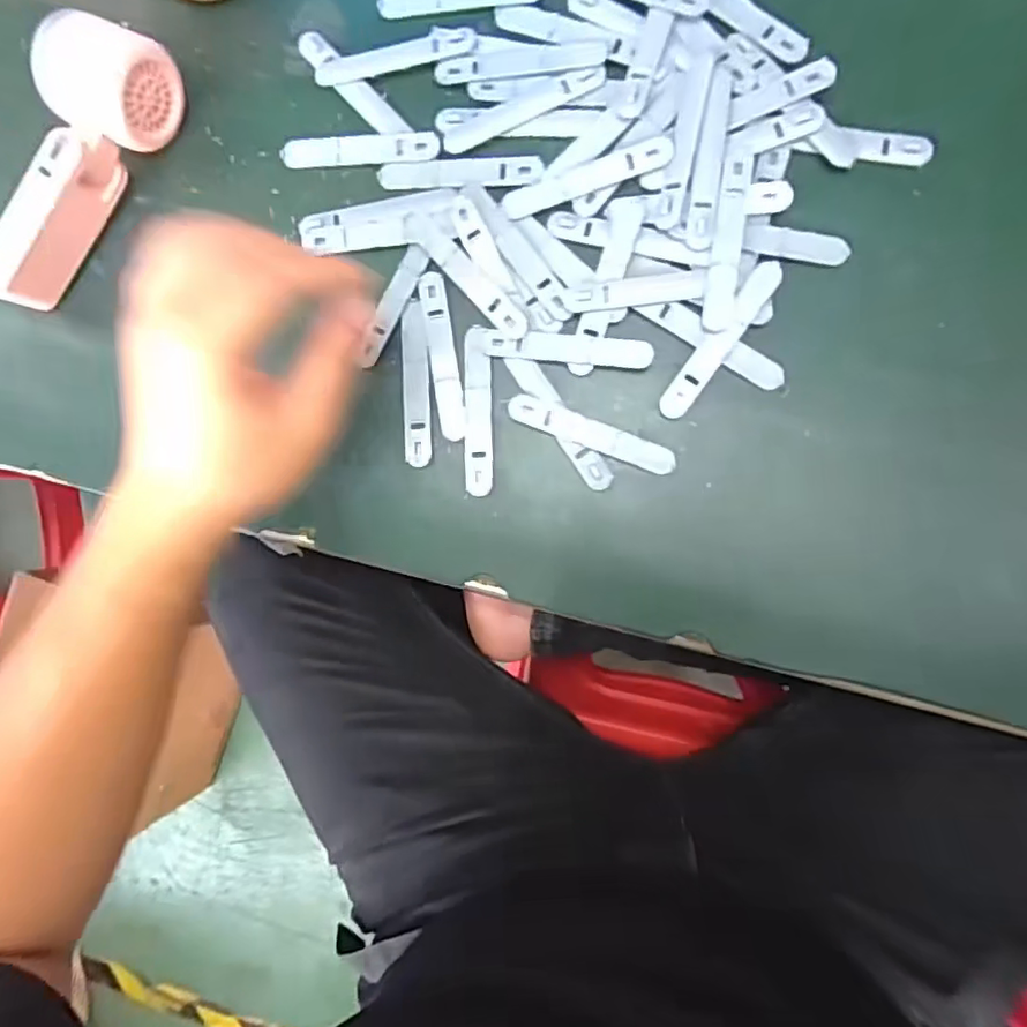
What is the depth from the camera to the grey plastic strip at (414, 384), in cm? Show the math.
Edges: (412, 299), (418, 468)
True size parallel to the image plane ~ 9.7 cm
Apparent size = sqrt((418 - 412)**2 + (468 - 299)**2) = 169 px
Focal length ~ 670 px
Distance from the camera = focal length * true size / apparent size = 670 * 9.7 / 169 = 38.5 cm
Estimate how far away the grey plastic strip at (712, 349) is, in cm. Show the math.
Edges: (777, 263), (665, 417)
True size parallel to the image plane ~ 10.2 cm
Apparent size = sqrt((777 - 665)**2 + (417 - 263)**2) = 190 px
Distance from the camera = focal length * true size / apparent size = 670 * 10.2 / 190 = 36.0 cm
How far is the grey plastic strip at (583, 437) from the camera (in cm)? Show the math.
Edges: (508, 402), (674, 469)
True size parallel to the image plane ~ 9.9 cm
Apparent size = sqrt((674 - 508)**2 + (469 - 402)**2) = 179 px
Distance from the camera = focal length * true size / apparent size = 670 * 9.9 / 179 = 37.1 cm
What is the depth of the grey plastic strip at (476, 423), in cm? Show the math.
Edges: (478, 327), (478, 497)
True size parallel to the image plane ~ 9.6 cm
Apparent size = 497 - 327 = 170 px
Distance from the camera = focal length * true size / apparent size = 670 * 9.6 / 170 = 37.8 cm
